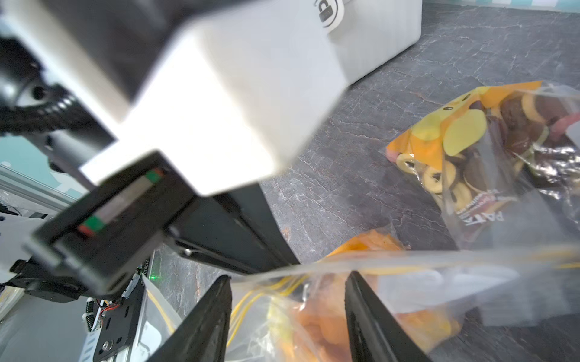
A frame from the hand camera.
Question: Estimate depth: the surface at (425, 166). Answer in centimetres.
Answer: 19.6 cm.

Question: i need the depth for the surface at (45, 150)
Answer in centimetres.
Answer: 9.5 cm.

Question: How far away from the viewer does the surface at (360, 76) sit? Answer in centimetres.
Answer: 37.4 cm.

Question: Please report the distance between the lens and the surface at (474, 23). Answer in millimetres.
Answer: 324 mm.

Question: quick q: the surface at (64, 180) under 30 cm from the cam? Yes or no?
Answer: No.

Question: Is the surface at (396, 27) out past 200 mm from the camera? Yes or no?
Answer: Yes.

